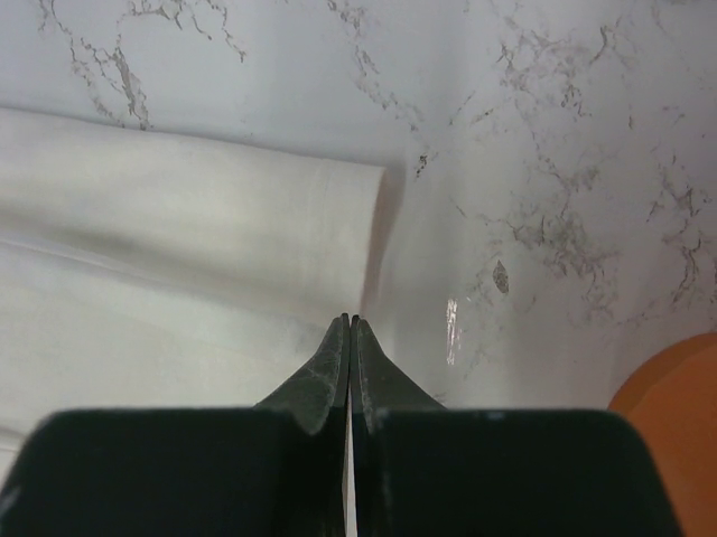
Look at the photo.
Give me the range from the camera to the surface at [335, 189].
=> The surface at [335, 189] sits about 17.2 centimetres away.
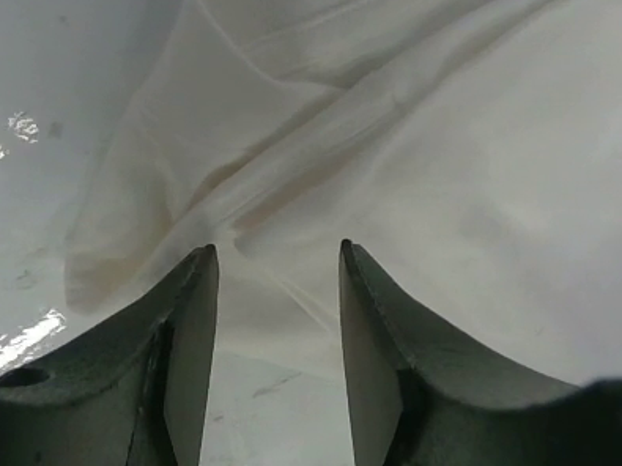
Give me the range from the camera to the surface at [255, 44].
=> The surface at [255, 44] sits about 12.8 centimetres away.
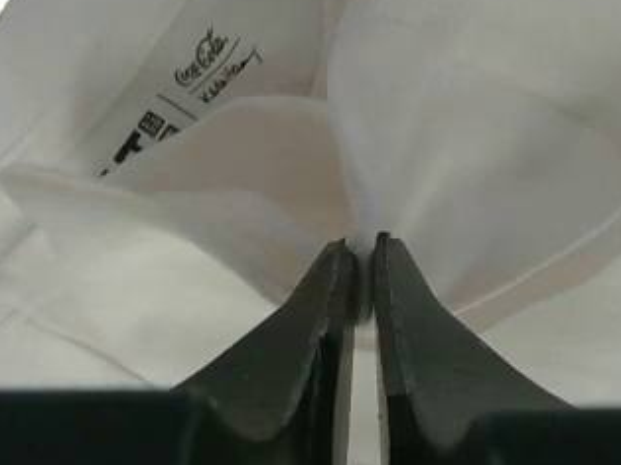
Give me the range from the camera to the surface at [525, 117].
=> The surface at [525, 117] sits about 19.0 centimetres away.
